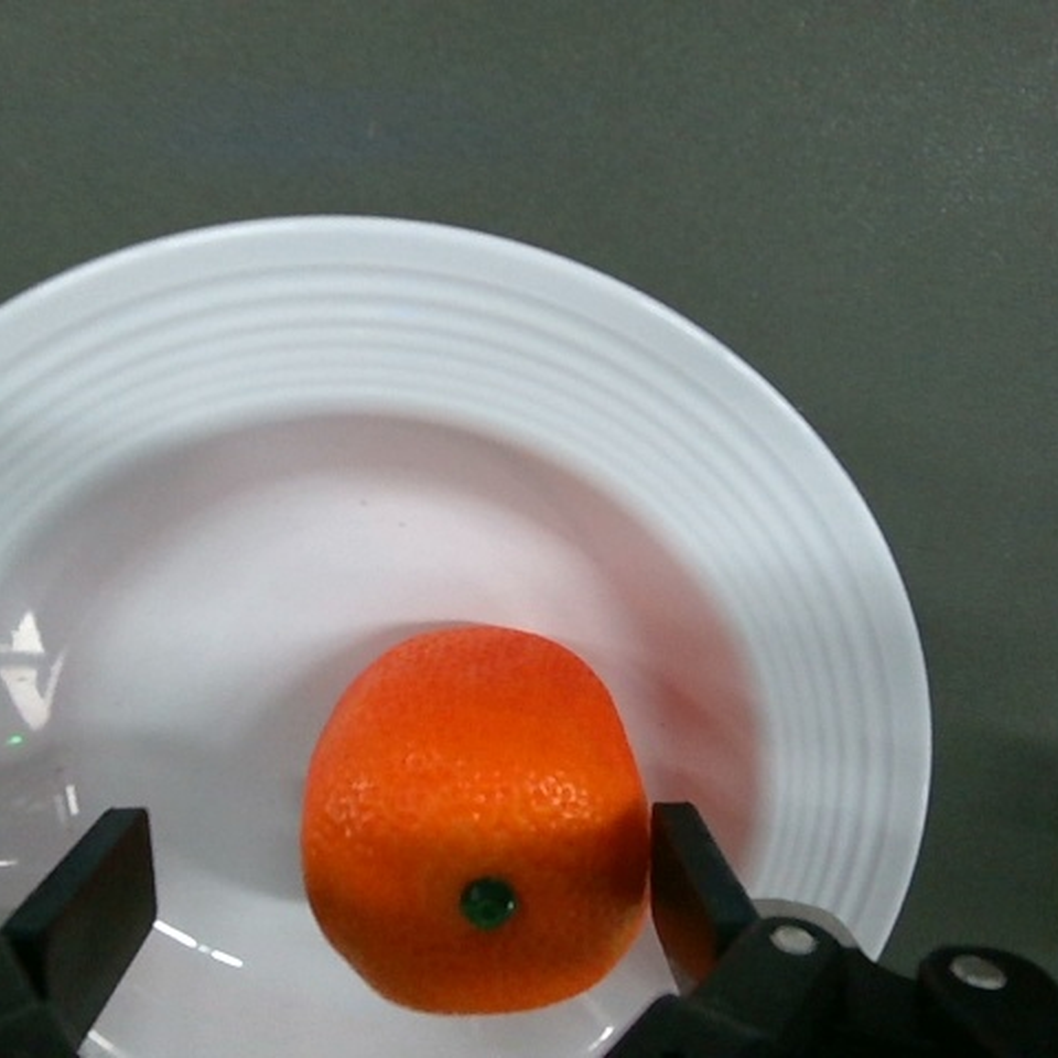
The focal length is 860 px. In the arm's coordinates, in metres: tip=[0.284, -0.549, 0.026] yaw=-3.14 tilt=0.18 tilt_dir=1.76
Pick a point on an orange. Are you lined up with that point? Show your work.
Orange: pixel (474, 849)
Going straight down, the gripper lands at: (404, 861)
Offset right in the image ≈ 0.013 m
Offset up in the image ≈ 0.022 m
Image right, in the arm's axes = (cos(yaw), sin(yaw)) = (cos(-3.14), sin(-3.14)) = (-1.000, -0.002)
Image up, in the arm's axes = (-sin(yaw), cos(yaw)) = (0.002, -1.000)
Move = offset right × image right + offset up × image up = 0.013 × (-1.000, -0.002) + 0.022 × (0.002, -1.000) = (-0.013, -0.022) m
Target = tip + move = (0.284, -0.549) + (-0.013, -0.022) = (0.271, -0.571) m
Distance to move = √((-0.013)² + (-0.022)²) = 0.026 m
Lined up (within 0.02 m)? 0.026 ≥ 0.02, so no
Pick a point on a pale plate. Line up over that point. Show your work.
Pale plate: pixel (362, 329)
Going straight down, the gripper lands at: (404, 861)
Offset right in the image ≈ -0.004 m
Offset up in the image ≈ 0.100 m
Image right, in the arm's axes = (cos(yaw), sin(yaw)) = (cos(-3.14), sin(-3.14)) = (-1.000, -0.002)
Image up, in the arm's axes = (-sin(yaw), cos(yaw)) = (0.002, -1.000)
Move = offset right × image right + offset up × image up = -0.004 × (-1.000, -0.002) + 0.100 × (0.002, -1.000) = (0.004, -0.100) m
Target = tip + move = (0.284, -0.549) + (0.004, -0.100) = (0.288, -0.649) m
Distance to move = √(0.004² + (-0.100)²) = 0.100 m
Lined up already (within 0.02 m)? 0.100 ≥ 0.02, so no
